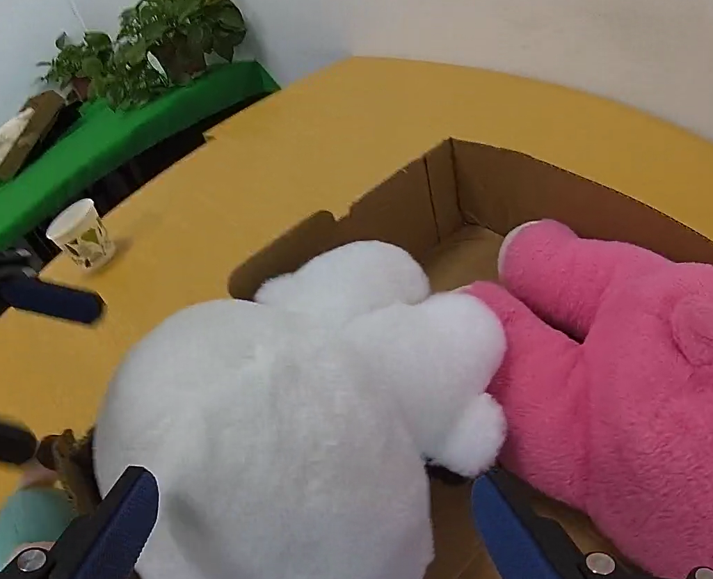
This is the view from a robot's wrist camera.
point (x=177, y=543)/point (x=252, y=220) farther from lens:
point (x=252, y=220)
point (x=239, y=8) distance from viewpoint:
932 mm
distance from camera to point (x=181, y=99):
947 mm
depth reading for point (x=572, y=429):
164 mm
